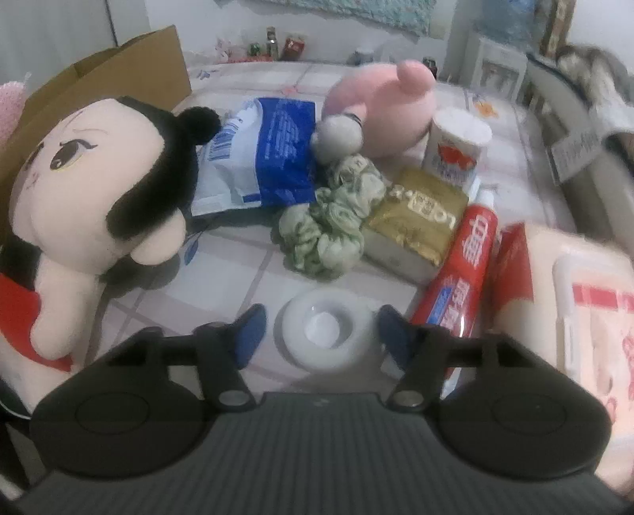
1. How far from the camera would you say the checked sheet located at (238, 285) is?
(1) 2.1 cm
(2) 8.9 cm
(3) 4.3 cm
(4) 18.3 cm
4
2. How far from the camera would you say the white tape roll located at (327, 333) is?
(1) 15.7 cm
(2) 10.3 cm
(3) 36.4 cm
(4) 23.9 cm
1
3. How far from the camera would you say the spot at pixel (507, 310) is?
(1) 26.2 cm
(2) 12.4 cm
2
4. How far from the camera would you say the spot at pixel (390, 411) is?
(1) 3.0 cm
(2) 5.8 cm
2
5. How far from the camera would you say the spot at pixel (320, 281) is?
(1) 37.9 cm
(2) 18.4 cm
2
6. How far from the camera would you say the spot at pixel (278, 182) is?
(1) 19.4 cm
(2) 12.6 cm
1
7. What's the z-distance of the spot at pixel (360, 290) from the camera?
(1) 8.2 cm
(2) 17.8 cm
(3) 39.0 cm
2
